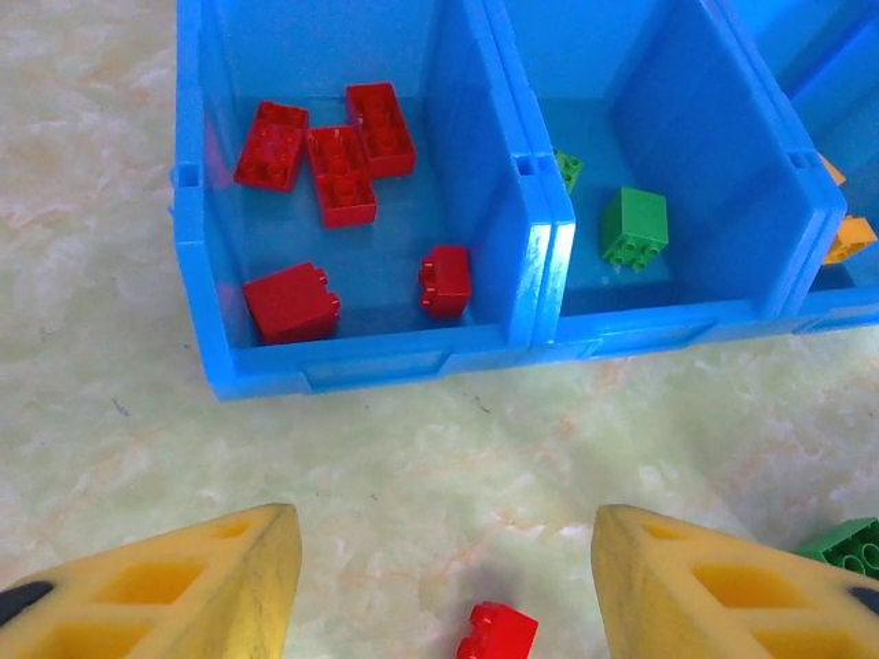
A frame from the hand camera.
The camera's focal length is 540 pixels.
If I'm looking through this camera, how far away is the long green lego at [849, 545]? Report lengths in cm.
Approximately 29.7 centimetres.
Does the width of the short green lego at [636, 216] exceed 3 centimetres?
Yes.
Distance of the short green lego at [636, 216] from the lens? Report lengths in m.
Approximately 0.345 metres.
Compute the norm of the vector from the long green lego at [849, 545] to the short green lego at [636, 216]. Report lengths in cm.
Approximately 22.3 centimetres.
